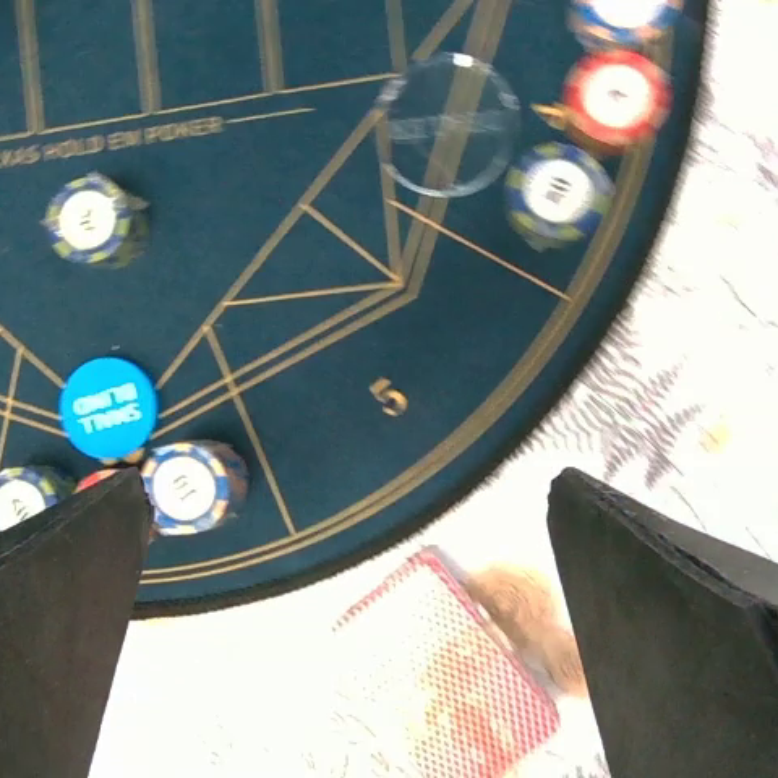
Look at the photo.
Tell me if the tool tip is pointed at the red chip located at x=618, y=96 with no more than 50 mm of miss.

No.

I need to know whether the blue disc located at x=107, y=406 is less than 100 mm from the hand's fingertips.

No.

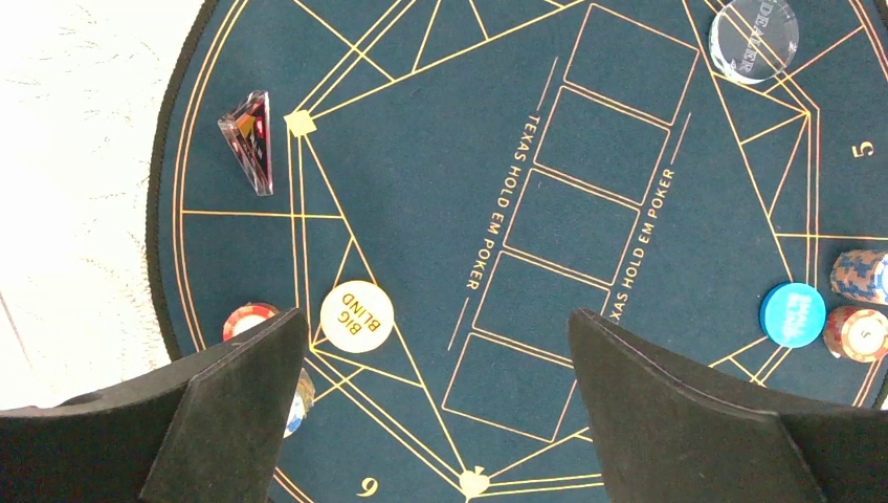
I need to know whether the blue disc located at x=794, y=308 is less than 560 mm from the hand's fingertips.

Yes.

